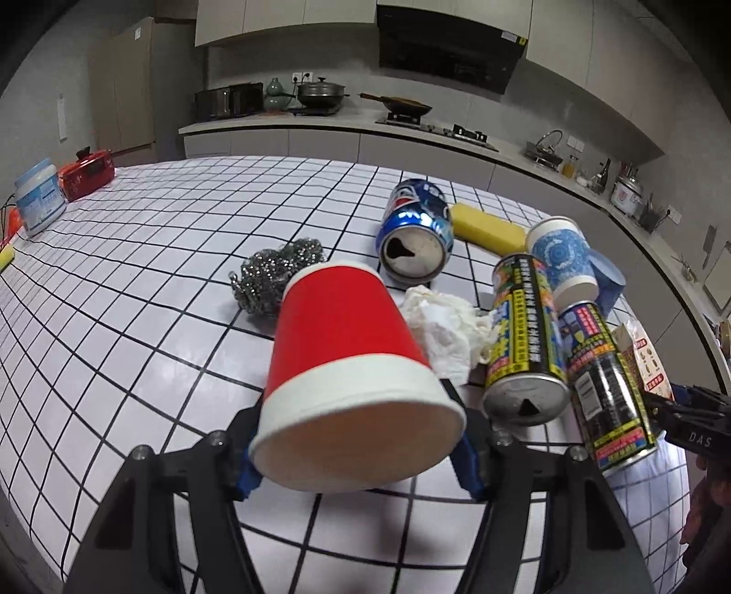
Q: Could you work out the distance between the steel scourer near (x=274, y=274) and the blue paper cup near (x=564, y=256)?
A. 51.9 centimeters B. 25.9 centimeters
A: B
Q: Could you work out the distance between the yellow sponge near (x=489, y=228) and the tiled table near (x=137, y=256)?
A. 40.2 centimeters B. 59.9 centimeters
A: A
Q: Could you work out the distance between the red paper cup near (x=346, y=347) and point (x=120, y=257)?
A. 323.0 centimeters B. 32.0 centimeters C. 149.5 centimeters D. 69.2 centimeters
A: B
Q: Could you work out the distance between point (x=186, y=105) and point (x=418, y=407)?
A. 241.1 centimeters B. 153.9 centimeters C. 591.5 centimeters D. 377.6 centimeters
A: A
Q: Could you work out the distance between point (x=211, y=161) and the Pepsi can near (x=415, y=233)?
A. 84.5 centimeters B. 51.3 centimeters C. 18.9 centimeters D. 31.1 centimeters
A: B
